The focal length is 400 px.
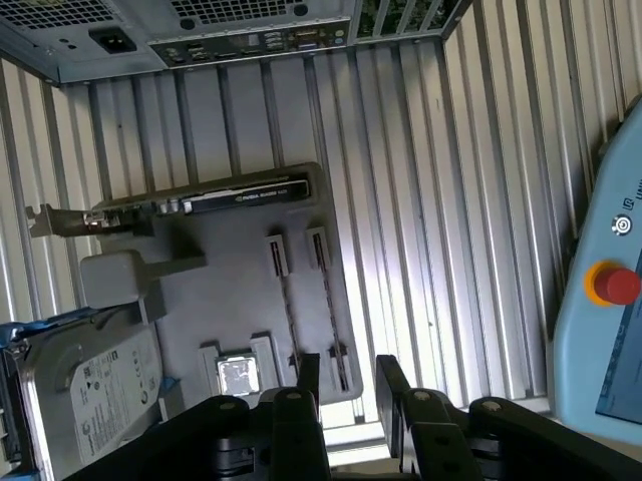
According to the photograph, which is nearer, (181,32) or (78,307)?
(181,32)

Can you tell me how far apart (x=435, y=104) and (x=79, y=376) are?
13.60 inches

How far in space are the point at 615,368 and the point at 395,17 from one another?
334 mm

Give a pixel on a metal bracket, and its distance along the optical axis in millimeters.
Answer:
[66,222], 248 millimeters

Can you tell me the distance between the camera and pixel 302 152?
0.355m

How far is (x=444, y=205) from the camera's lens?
1.177 feet

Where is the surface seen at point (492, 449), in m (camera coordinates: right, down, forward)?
(0.045, 0.054, 0.104)

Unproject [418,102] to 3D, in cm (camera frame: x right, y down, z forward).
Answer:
(8.7, -12.8, 35.5)

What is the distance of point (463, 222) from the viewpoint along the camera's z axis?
36.0cm

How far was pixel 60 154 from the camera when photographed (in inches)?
13.83

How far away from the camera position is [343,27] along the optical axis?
0.308 metres

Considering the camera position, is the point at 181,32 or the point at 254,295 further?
the point at 254,295

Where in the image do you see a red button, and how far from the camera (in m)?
(614, 284), 0.299 m

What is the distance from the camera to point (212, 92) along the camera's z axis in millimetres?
353

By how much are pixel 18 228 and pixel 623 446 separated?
575mm

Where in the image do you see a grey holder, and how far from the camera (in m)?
(241, 282), 0.350 m

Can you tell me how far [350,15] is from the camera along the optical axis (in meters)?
0.292

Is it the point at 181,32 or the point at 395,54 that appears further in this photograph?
the point at 395,54

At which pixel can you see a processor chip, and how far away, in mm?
(239, 376), 342 mm

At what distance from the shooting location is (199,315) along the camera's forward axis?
351 millimetres

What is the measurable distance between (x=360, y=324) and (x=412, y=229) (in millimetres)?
98
